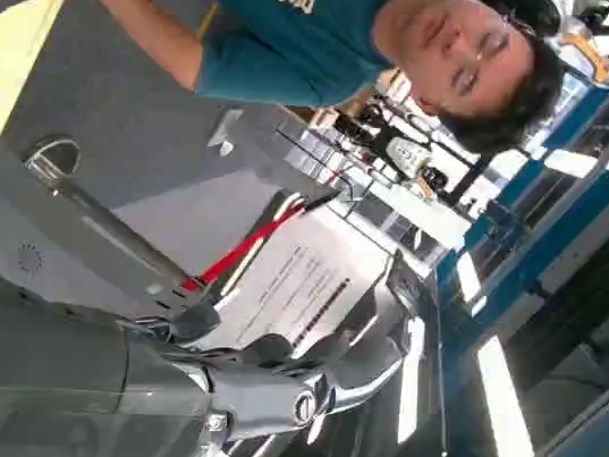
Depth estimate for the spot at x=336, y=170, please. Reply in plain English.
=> 5.5 m, roughly.
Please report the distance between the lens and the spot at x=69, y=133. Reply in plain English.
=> 2.2 m, roughly.
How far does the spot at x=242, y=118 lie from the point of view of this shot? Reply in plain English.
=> I'd estimate 3.8 m.
